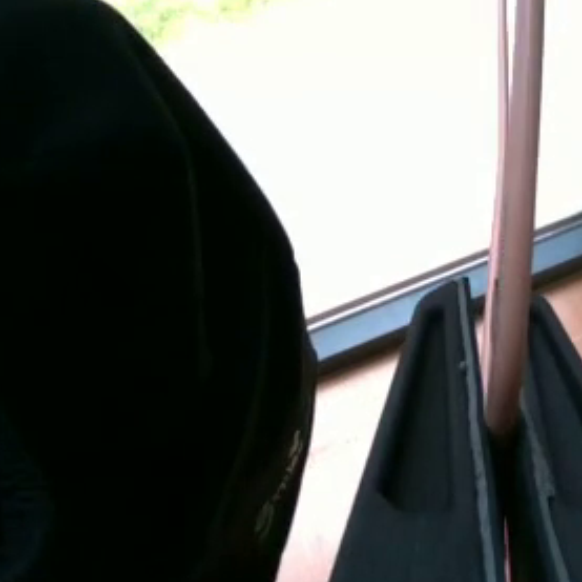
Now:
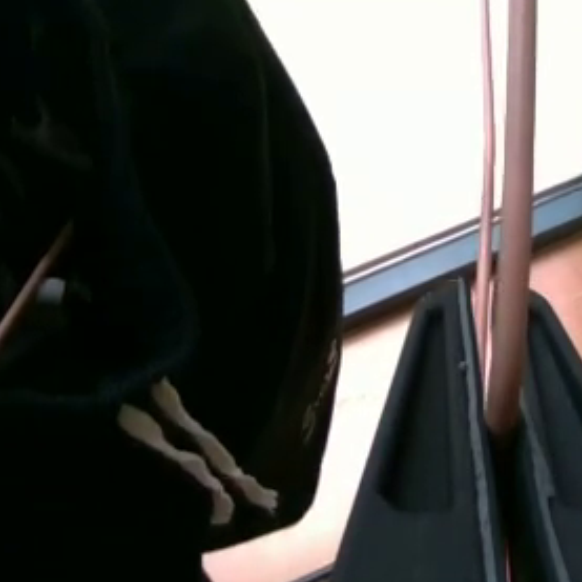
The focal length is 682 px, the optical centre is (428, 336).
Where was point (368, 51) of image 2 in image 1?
[357, 86]
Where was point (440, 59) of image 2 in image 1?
[433, 95]
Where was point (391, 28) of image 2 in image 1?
[381, 62]
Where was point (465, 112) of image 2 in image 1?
[460, 148]
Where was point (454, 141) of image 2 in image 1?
[449, 177]
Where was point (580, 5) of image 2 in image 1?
out of view
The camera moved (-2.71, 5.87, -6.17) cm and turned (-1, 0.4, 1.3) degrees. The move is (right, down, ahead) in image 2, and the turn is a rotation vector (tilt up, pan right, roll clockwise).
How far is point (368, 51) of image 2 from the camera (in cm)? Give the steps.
In image 1: (357, 86)
Lens distortion: small
With the camera's turn undone = (357, 86) rotated by (1, -0.4, -1.3) degrees = (346, 74)
Parallax in y = 74 - 51 = 23 px
Pixels from centre = 74 - 336 = -262 px
Depth = (focal length * move down - pixels from centre * move ahead) / parallax = (682 * 5.87 - (-262) * (-6.17)) / 23 = (4003.34 - 1616.54) / 23 = 2386.8 / 23 = 103.8 cm
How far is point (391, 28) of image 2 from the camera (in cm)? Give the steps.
In image 1: (381, 62)
Lens distortion: small
With the camera's turn undone = (381, 62) rotated by (1, -0.4, -1.3) degrees = (369, 49)
Parallax in x = 369 - 391 = -22 px
Pixels from centre = 369 - 428 = -59 px
Depth = (focal length * move right - pixels from centre * move ahead) / parallax = (682 * (-2.71) - (-59) * (-6.17)) / (-22) = (-1848.22 - 364.03) / (-22) = -2212.25 / (-22) = 100.6 cm
